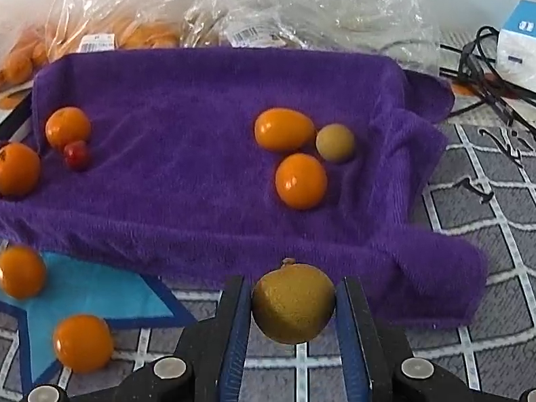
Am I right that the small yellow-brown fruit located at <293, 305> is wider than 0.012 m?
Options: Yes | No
Yes
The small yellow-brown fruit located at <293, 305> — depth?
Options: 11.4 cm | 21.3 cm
11.4 cm
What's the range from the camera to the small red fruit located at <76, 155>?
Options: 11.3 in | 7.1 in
11.3 in
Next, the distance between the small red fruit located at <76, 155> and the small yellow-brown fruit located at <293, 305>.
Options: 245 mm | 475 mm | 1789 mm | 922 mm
245 mm
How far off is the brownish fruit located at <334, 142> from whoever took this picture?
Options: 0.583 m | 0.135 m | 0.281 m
0.281 m
